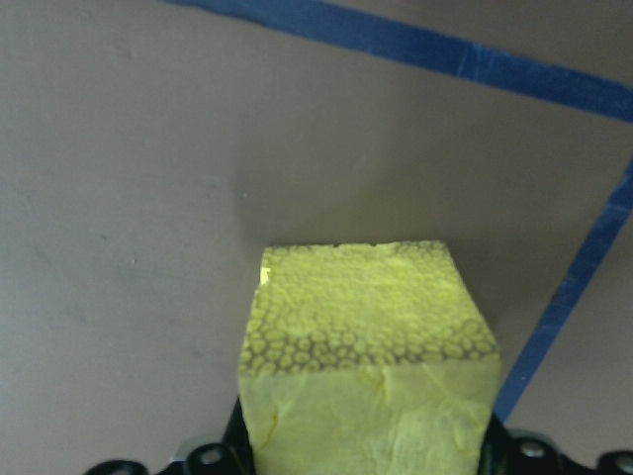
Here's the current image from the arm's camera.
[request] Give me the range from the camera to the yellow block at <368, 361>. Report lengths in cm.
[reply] The depth is 10.4 cm.
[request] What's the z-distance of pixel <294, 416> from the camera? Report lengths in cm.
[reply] Its depth is about 11.0 cm.
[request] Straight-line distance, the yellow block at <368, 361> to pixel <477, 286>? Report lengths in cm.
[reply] That's roughly 7.3 cm.
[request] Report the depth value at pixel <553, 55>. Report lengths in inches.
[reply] 5.0 in from the camera.
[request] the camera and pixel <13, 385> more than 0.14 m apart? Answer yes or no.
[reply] Yes
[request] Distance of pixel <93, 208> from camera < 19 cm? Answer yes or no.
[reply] Yes
